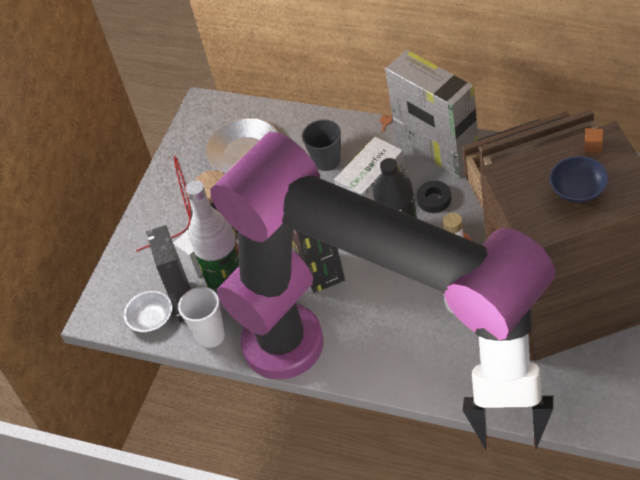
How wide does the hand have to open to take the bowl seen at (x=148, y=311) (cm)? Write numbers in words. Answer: Nine centimetres
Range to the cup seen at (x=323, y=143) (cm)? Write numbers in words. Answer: Two hundred fifty-five centimetres
